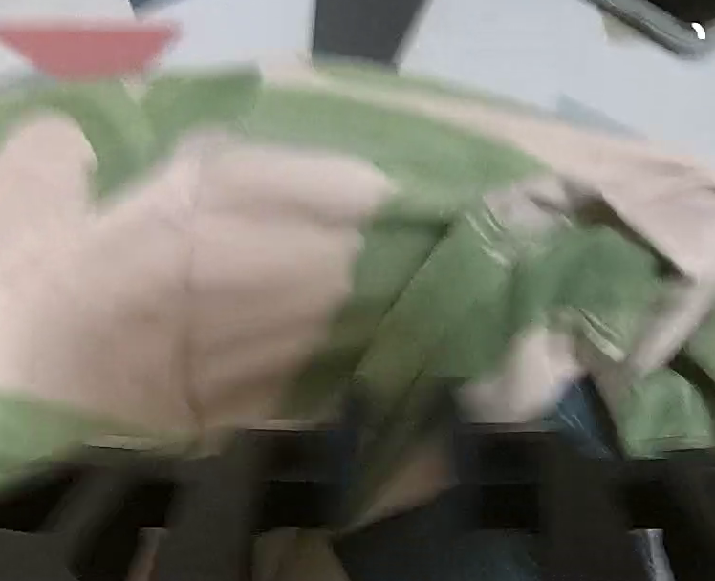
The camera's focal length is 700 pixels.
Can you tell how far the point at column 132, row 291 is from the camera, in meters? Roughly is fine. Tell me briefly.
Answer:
Close to 0.22 meters.
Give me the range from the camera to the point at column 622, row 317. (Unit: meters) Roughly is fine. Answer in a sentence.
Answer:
That's 0.17 meters.
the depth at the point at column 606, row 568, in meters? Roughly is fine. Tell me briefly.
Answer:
Roughly 0.06 meters from the viewpoint.
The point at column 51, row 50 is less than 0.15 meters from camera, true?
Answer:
No.
